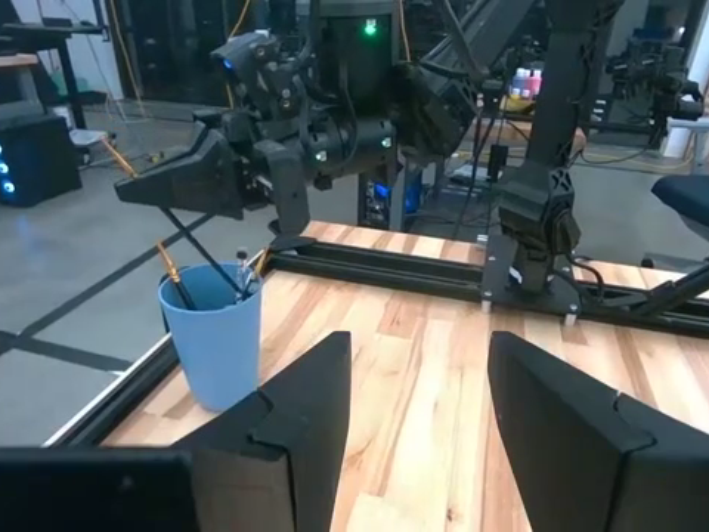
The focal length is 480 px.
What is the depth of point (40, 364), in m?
1.723
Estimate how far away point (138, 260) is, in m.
2.441
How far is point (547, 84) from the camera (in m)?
0.521
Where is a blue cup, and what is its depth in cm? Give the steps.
Position in the image: (216, 330)
Edges: (175, 348), (259, 320)
Span in the image = sqrt((259 - 175)^2 + (348 - 320)^2) = 89 px
Real span ≈ 7.3 cm
Distance from the camera = focal length * real span / span in the image = 480 * 7.3 / 89 = 39.4 cm
